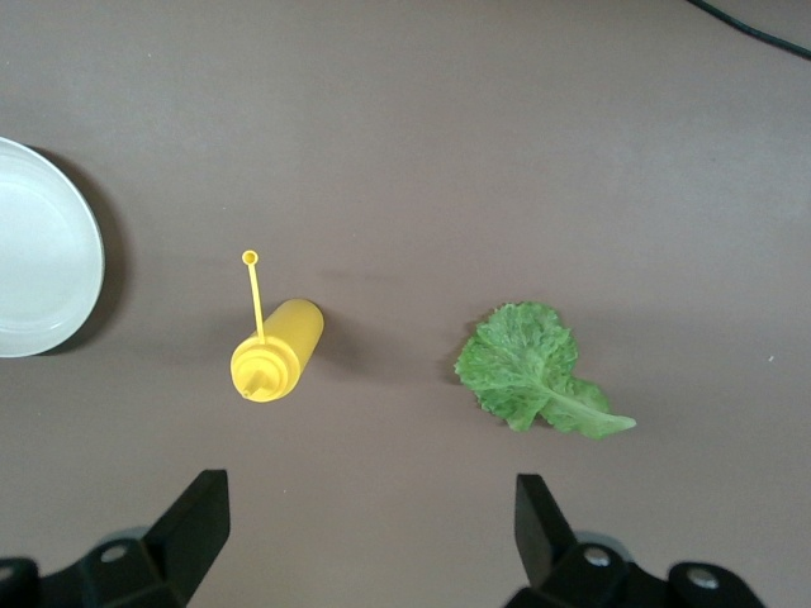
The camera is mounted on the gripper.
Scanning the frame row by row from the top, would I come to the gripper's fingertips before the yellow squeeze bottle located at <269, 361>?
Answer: No.
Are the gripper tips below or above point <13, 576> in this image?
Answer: In the image, the gripper tips are above point <13, 576>.
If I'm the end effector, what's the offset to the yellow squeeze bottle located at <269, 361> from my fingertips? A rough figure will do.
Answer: The fingertips need to go 8 centimetres to the left, 0 centimetres up and 16 centimetres forward.
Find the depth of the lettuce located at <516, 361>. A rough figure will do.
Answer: 46 centimetres.
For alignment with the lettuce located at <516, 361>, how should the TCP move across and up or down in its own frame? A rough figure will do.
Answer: In the gripper frame, pointing the fingers straight at the lettuce located at <516, 361> calls for a shift of 11 centimetres to the right and 3 centimetres down.
